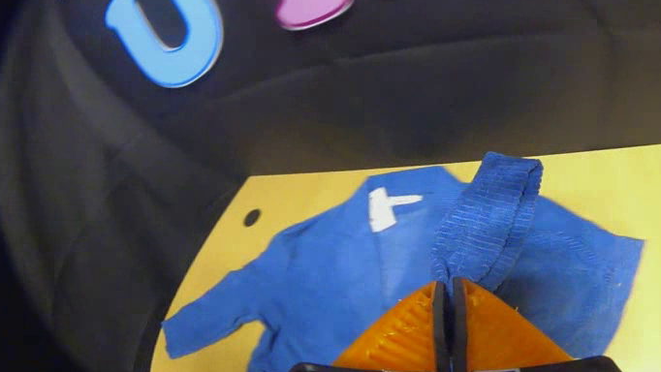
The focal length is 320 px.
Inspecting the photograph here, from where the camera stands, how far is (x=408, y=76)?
37.3 centimetres

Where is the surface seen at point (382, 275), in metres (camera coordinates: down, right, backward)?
(0.127, 0.058, -0.371)

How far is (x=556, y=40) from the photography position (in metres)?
0.229

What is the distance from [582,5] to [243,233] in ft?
2.316

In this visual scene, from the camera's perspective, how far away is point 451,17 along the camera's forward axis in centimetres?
27.3

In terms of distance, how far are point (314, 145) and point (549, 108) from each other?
1.394 ft

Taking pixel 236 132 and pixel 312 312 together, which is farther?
pixel 236 132

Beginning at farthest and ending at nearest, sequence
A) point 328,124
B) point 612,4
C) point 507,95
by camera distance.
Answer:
point 328,124 > point 507,95 > point 612,4

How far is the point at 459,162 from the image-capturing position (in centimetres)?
48.0

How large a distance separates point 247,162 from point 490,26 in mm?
660

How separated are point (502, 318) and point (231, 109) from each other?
2.058ft

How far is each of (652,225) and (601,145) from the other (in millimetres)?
176

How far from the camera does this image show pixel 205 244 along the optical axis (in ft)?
2.315

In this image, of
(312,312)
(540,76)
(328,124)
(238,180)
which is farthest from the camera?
(238,180)

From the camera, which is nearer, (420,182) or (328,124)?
(420,182)

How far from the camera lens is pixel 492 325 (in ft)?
0.288

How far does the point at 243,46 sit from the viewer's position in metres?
0.444

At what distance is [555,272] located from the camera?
227mm

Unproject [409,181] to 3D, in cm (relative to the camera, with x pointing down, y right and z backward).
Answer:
(-0.7, 12.1, -46.3)

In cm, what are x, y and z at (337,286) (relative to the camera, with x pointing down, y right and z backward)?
(15.2, 0.1, -40.1)

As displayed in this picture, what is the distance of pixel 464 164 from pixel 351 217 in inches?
8.26

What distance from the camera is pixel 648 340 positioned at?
0.439 ft

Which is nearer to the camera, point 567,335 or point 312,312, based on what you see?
point 567,335
